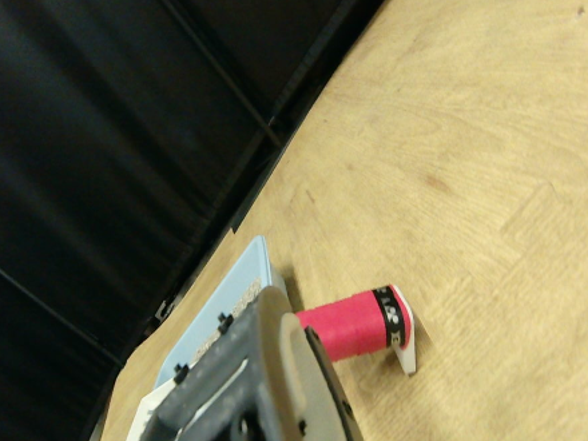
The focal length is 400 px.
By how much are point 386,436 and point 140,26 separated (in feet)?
1.991

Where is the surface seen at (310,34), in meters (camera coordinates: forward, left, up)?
(0.618, -0.025, 0.287)

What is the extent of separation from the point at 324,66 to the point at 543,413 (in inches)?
22.66

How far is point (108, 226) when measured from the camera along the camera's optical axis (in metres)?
0.638

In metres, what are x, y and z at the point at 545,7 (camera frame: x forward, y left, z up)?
(0.287, -0.171, 0.146)

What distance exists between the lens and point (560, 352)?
6.36 inches

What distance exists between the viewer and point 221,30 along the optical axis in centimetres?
59.3

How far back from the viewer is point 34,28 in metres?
0.535

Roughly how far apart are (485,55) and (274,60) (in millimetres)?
374

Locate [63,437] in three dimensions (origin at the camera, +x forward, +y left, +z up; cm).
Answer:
(61.9, 38.9, -36.9)

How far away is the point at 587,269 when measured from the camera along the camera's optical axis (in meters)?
0.170

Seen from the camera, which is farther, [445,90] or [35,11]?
[35,11]

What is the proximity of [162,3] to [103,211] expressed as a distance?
1.103 feet

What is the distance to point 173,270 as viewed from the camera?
0.688 metres

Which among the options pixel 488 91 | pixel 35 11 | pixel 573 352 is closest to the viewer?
pixel 573 352

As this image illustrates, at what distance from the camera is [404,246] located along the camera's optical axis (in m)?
0.272

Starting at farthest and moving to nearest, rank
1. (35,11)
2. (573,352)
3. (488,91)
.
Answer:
(35,11) > (488,91) > (573,352)

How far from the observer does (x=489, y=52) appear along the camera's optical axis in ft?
1.026

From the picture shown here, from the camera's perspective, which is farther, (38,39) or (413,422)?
(38,39)

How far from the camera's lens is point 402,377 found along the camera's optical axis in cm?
21.5

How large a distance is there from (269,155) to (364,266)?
412 millimetres

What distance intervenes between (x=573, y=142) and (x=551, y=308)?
89mm

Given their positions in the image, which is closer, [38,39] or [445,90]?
[445,90]
